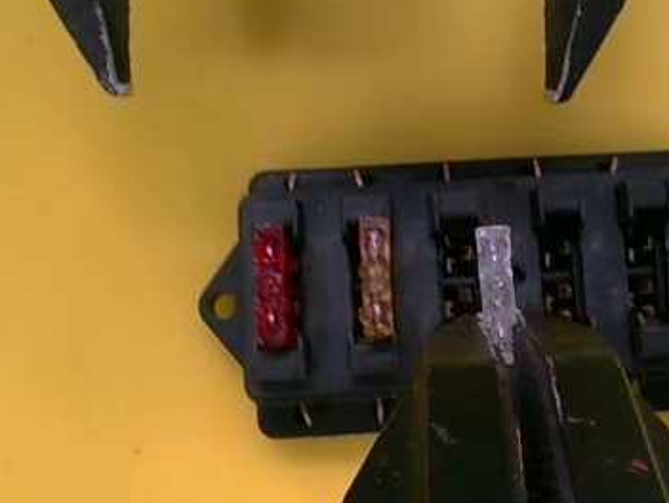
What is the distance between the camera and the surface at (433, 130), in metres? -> ~0.153 m
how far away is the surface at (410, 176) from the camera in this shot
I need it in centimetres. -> ~14.2 cm
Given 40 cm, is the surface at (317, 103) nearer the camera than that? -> Yes
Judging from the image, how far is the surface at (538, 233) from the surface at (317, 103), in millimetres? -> ~57 mm
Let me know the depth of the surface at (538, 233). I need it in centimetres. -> ~12.4 cm
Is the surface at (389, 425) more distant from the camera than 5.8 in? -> No
